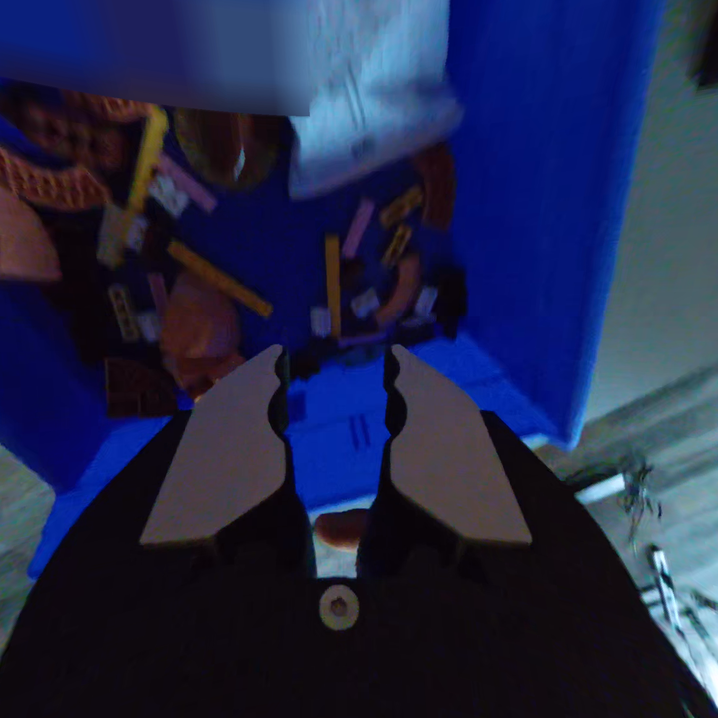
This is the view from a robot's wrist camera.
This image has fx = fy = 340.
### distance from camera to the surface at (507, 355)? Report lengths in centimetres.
It's roughly 19.0 centimetres from the lens.

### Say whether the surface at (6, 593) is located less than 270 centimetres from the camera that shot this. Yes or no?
Yes.

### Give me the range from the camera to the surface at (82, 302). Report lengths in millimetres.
I'd say 182 millimetres.

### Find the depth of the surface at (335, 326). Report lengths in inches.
Roughly 8.5 inches.

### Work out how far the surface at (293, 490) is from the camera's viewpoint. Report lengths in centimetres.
Approximately 7.3 centimetres.

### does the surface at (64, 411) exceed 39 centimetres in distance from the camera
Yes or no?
No.

